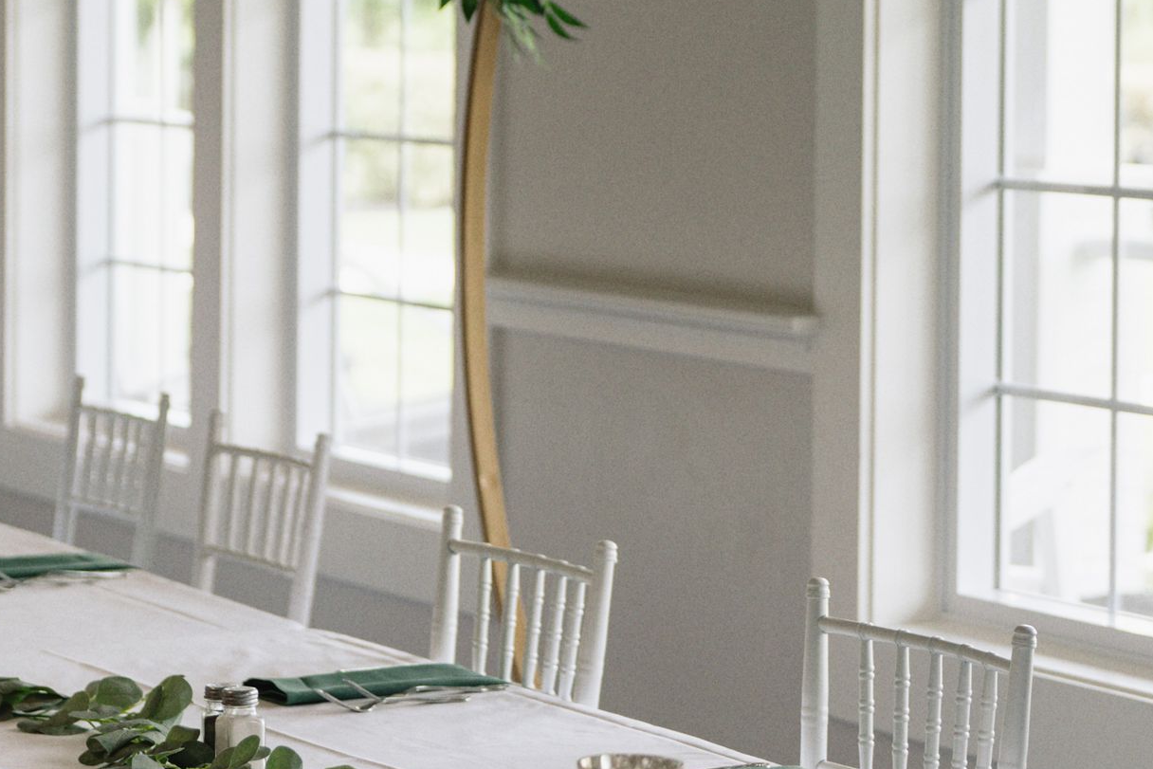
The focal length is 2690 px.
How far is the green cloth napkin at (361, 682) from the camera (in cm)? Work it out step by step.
Edges: (261, 698), (482, 672)
True size ≈ 29.6 cm
Size in pixels = √((482 - 261)² + (698 - 672)²) = 223 px
Distance from the camera = focal length × true size / size in pixels = 2690 × 29.6 / 223 = 357.1 cm
